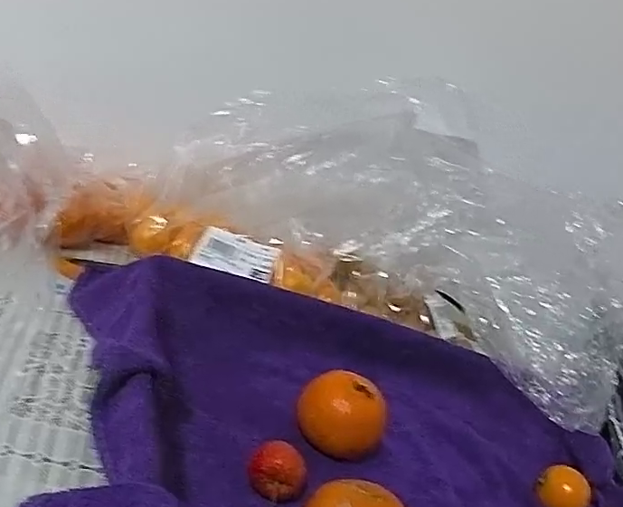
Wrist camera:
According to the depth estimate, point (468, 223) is 0.464 m from the camera.
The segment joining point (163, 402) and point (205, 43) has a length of 0.338 m.
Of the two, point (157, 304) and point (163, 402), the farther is point (157, 304).
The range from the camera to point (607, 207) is 0.366 m.
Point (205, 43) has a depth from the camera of 0.448 m.
